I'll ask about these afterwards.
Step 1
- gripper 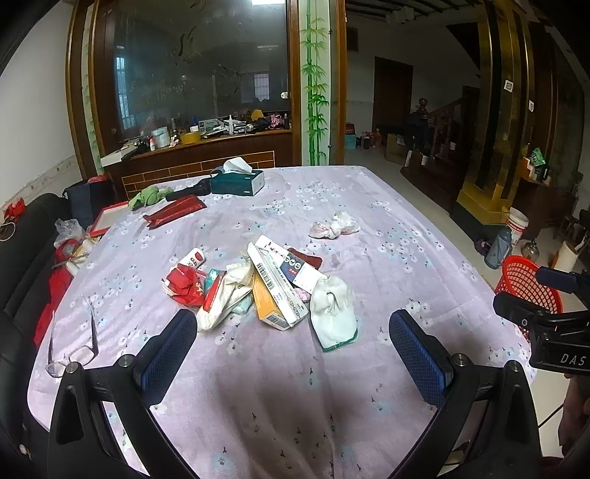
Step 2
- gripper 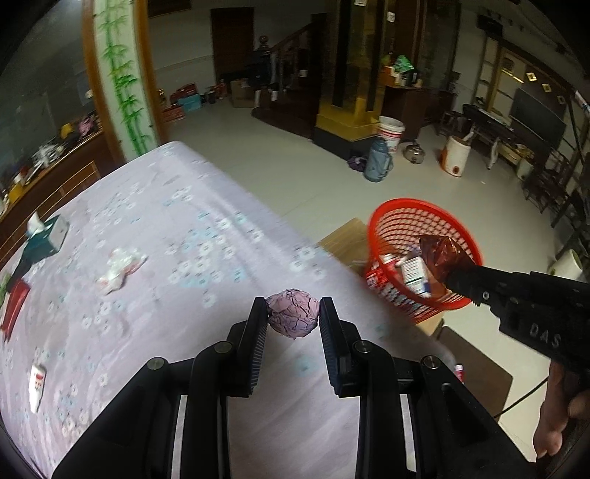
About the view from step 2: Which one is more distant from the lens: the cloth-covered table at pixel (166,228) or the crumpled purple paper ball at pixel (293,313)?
The cloth-covered table
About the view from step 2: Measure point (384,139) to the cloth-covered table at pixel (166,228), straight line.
~171.5 centimeters
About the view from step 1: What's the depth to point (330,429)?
~18.1 centimeters
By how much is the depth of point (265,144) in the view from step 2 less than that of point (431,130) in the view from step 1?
33.3 centimeters
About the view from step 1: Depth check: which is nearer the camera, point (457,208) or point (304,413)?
Point (304,413)
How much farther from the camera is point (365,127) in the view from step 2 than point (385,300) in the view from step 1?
151.3 centimeters
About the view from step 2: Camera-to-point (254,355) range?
~7.9 centimeters
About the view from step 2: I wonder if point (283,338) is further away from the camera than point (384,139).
No
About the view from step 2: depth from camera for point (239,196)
~39.7 centimeters
